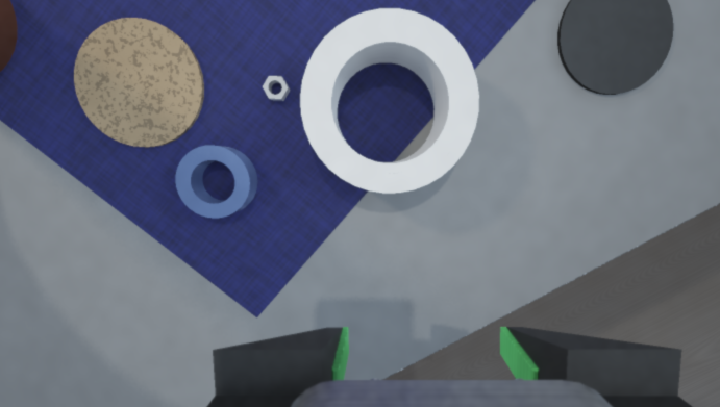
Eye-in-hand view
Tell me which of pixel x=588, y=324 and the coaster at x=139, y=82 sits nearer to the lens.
the coaster at x=139, y=82

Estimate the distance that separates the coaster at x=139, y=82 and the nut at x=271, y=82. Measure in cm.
9.7 cm

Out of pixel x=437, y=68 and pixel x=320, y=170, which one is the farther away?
pixel x=320, y=170

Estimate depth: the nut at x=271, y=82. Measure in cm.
26.3 cm

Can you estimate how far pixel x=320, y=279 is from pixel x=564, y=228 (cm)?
20.7 cm

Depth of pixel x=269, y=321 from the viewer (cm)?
29.3 cm

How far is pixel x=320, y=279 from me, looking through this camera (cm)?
28.8 cm

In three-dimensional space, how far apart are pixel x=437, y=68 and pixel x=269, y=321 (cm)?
23.6 cm

